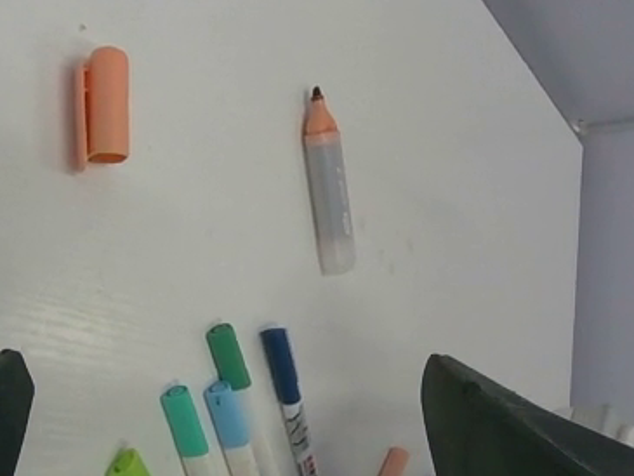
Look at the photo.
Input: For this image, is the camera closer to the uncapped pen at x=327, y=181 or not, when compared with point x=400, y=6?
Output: Yes.
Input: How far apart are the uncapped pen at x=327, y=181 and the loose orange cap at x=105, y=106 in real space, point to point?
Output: 16.0 centimeters.
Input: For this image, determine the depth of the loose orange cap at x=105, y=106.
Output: 24.1 centimeters.
